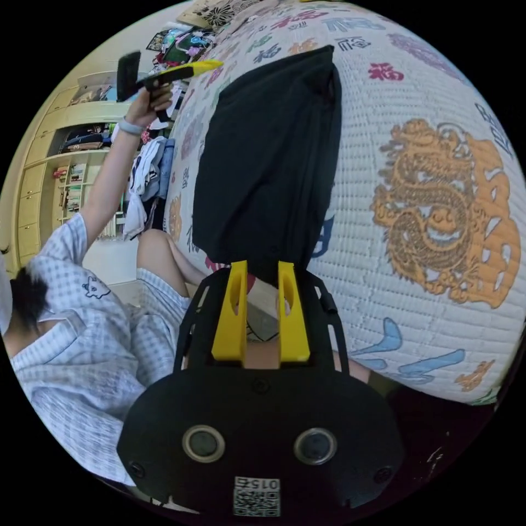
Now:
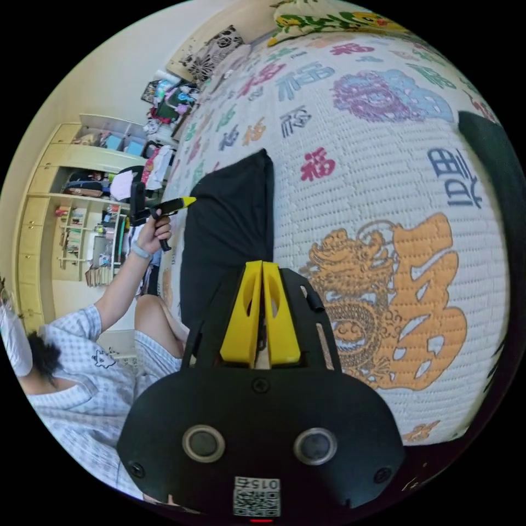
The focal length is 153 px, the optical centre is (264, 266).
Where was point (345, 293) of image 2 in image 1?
[436, 175]
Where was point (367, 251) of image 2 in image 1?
[448, 143]
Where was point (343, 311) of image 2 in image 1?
[437, 195]
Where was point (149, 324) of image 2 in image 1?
[153, 260]
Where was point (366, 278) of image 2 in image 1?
[452, 165]
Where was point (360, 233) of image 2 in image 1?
[439, 127]
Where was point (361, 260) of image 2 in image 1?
[445, 149]
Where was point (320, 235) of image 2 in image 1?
[400, 119]
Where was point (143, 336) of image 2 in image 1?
[146, 273]
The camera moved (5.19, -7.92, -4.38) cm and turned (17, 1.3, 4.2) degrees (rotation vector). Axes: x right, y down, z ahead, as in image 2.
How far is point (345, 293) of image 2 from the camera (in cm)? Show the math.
Same point in image 1: (436, 175)
Lens distortion: too large to triangulate
Depth by eye ≈ 11.9 cm
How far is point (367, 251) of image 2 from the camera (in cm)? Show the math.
Same point in image 1: (448, 143)
Lens distortion: too large to triangulate
Depth by eye ≈ 10.9 cm
